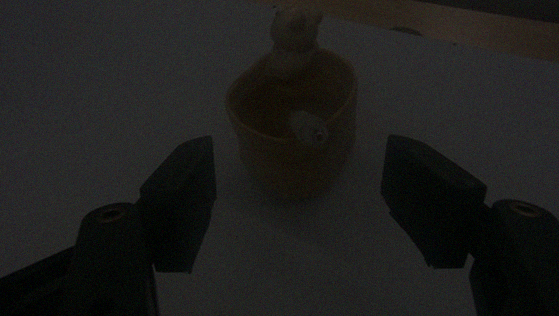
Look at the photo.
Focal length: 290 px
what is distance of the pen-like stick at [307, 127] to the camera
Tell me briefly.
Looks like 13.3 cm.

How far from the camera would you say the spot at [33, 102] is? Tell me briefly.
28.2 cm or so.

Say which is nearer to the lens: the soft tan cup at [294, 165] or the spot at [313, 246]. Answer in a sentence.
It looks like the soft tan cup at [294, 165] is nearer.

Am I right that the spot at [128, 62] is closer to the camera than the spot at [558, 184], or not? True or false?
False

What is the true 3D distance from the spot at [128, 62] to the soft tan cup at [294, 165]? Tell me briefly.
Around 24.7 cm.

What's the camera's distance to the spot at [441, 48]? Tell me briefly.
Depth: 28.4 cm.

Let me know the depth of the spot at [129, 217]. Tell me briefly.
6.7 cm or so.

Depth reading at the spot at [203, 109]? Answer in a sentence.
The camera is 26.0 cm from the spot at [203, 109].

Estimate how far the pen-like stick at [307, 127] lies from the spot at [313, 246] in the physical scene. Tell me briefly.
roughly 9.2 cm

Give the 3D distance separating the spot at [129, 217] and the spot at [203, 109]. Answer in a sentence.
I'd say 20.4 cm.

